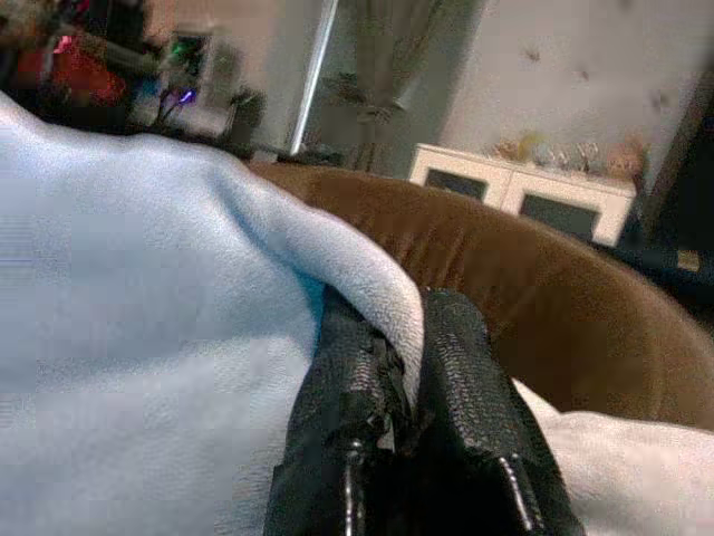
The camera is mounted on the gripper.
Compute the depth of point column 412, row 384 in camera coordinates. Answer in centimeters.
6.7
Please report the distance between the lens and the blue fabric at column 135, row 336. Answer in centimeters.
9.4
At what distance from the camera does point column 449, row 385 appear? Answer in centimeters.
6.2
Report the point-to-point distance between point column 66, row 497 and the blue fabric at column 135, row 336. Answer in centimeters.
3.0
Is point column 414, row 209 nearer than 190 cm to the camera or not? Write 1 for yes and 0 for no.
1
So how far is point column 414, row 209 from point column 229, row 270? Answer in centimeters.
69.0
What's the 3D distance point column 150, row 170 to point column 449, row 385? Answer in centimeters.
7.5
